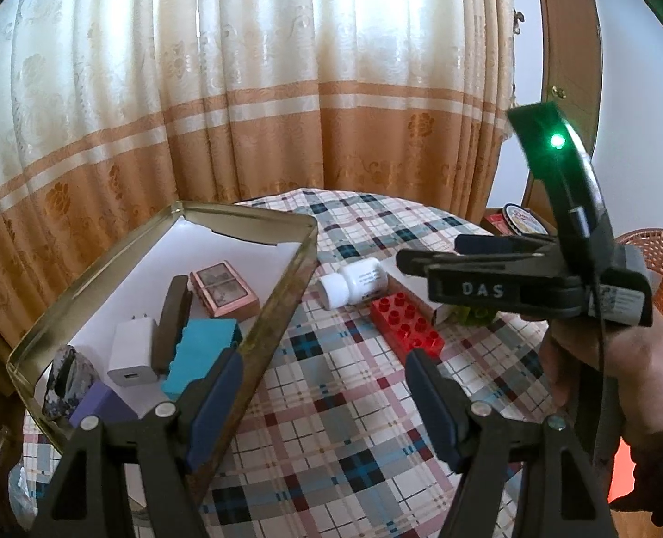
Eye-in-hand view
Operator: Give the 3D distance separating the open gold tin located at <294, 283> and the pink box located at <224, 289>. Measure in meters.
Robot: 0.063
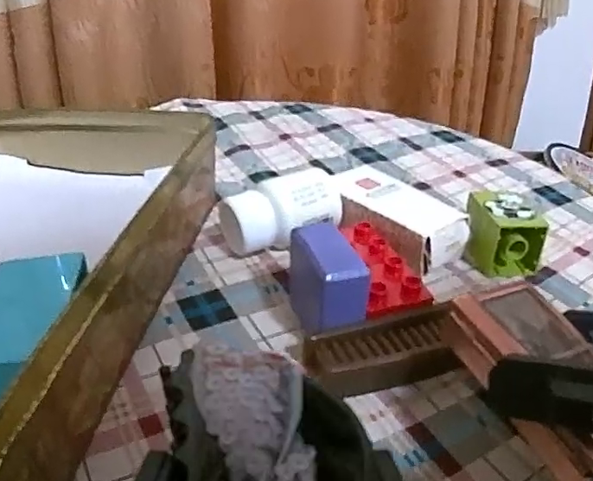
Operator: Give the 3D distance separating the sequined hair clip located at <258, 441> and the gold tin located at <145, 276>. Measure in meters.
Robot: 0.122
